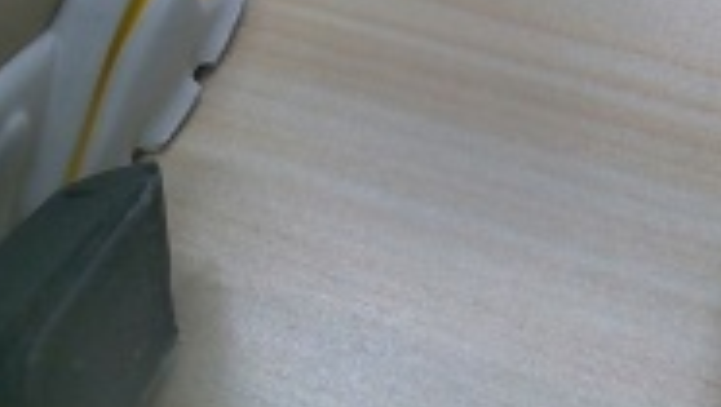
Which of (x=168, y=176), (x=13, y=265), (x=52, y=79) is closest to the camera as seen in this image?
(x=13, y=265)

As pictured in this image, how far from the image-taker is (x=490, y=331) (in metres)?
0.105

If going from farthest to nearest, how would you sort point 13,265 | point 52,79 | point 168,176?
point 168,176 > point 52,79 > point 13,265

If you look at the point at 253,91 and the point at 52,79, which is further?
the point at 253,91

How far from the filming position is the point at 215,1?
12.0 cm

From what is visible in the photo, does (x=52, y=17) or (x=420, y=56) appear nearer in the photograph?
(x=52, y=17)

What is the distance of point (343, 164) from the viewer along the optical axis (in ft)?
0.379

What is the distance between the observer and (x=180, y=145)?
0.389 ft

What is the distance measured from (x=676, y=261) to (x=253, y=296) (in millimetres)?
54

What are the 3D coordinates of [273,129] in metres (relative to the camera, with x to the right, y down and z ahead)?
(-0.012, -0.010, 0.119)

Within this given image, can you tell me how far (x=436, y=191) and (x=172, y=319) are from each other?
0.123 feet

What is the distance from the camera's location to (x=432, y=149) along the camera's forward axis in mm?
116

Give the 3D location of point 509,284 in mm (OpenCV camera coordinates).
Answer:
(19, 10, 107)

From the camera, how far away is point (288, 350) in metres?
0.106

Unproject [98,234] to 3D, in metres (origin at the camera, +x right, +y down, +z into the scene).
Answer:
(-0.023, 0.003, 0.076)

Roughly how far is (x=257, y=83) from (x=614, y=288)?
0.187ft

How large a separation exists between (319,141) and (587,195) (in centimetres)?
3.7

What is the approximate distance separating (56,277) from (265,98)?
0.057m

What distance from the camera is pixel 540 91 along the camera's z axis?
118 mm

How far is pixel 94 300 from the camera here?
0.073m

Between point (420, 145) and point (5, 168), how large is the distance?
53 millimetres

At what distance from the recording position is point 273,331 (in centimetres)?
10.7
